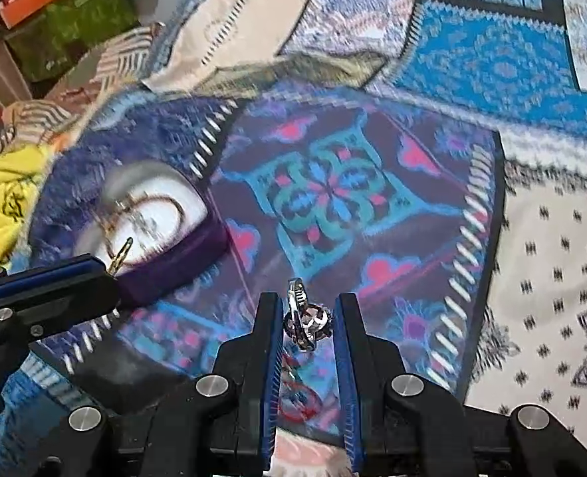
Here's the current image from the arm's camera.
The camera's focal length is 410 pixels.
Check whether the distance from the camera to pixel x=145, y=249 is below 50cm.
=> yes
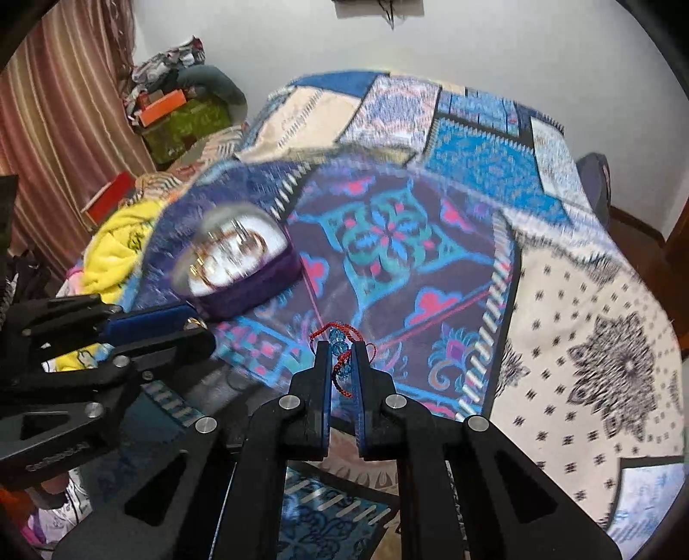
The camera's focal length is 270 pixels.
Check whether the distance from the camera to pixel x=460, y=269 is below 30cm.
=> yes
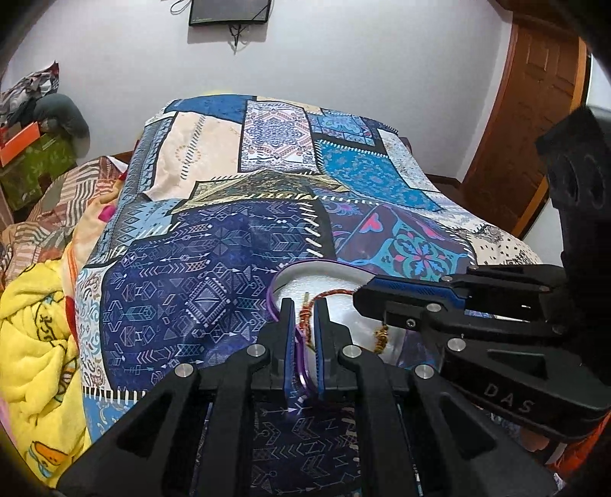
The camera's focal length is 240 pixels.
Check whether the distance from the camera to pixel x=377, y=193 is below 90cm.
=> yes
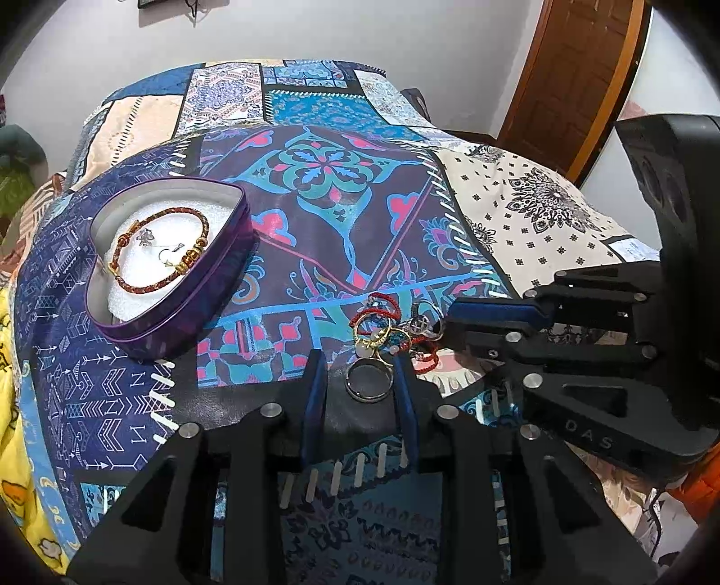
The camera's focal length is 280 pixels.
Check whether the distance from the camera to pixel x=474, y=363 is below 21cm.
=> yes
